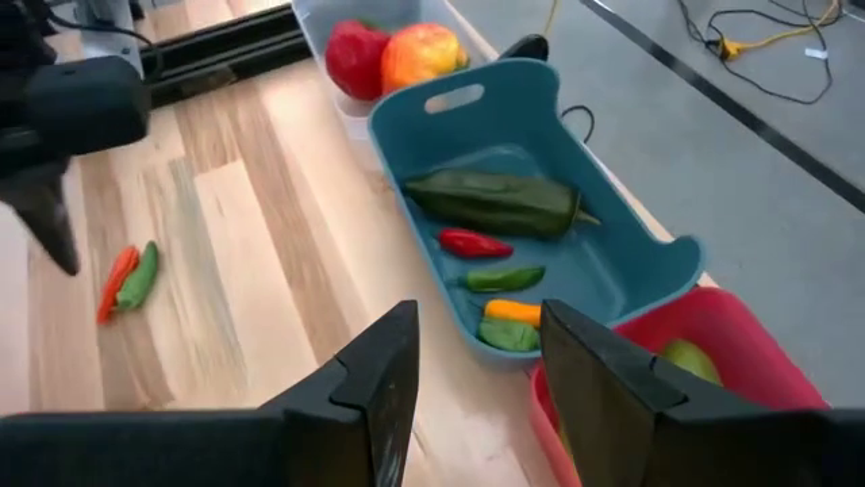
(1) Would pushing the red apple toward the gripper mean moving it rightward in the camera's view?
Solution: Yes
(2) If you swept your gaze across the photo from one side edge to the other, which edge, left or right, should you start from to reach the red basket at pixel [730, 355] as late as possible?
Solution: Left
